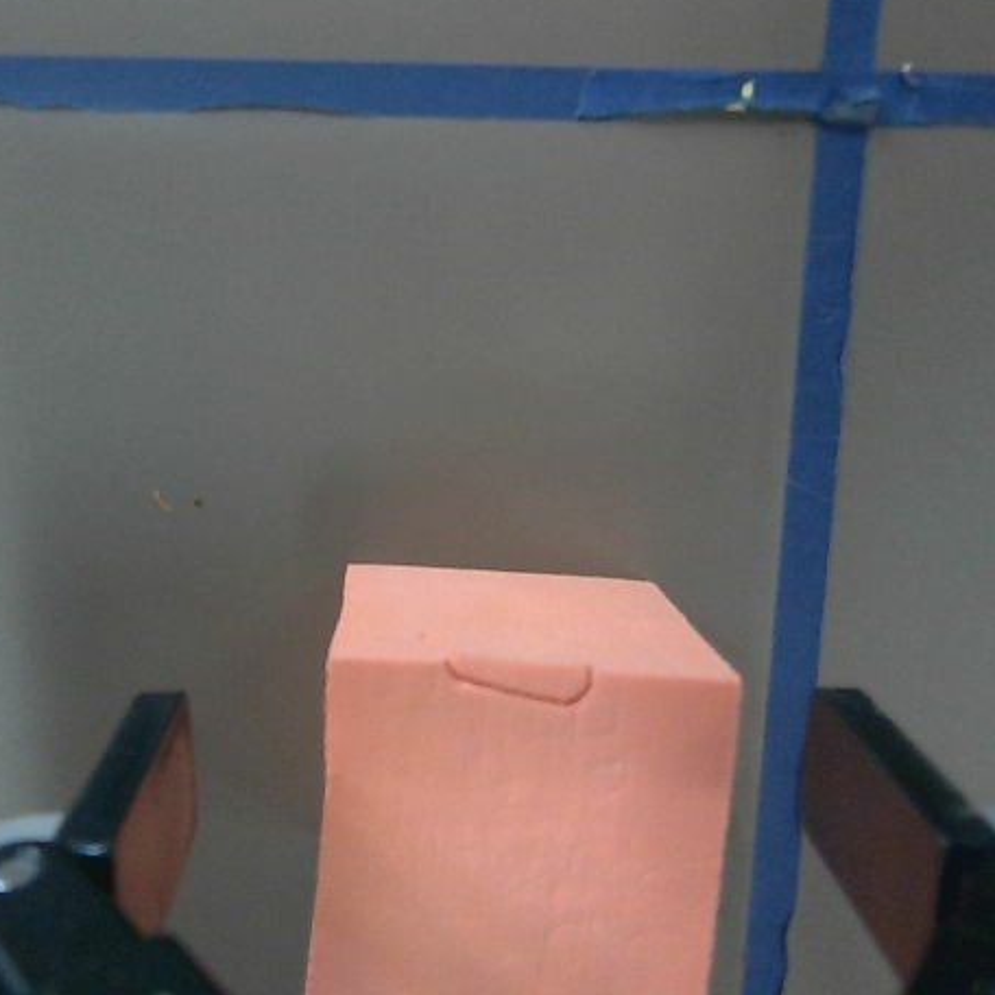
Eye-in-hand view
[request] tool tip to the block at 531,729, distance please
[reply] 1.5 cm
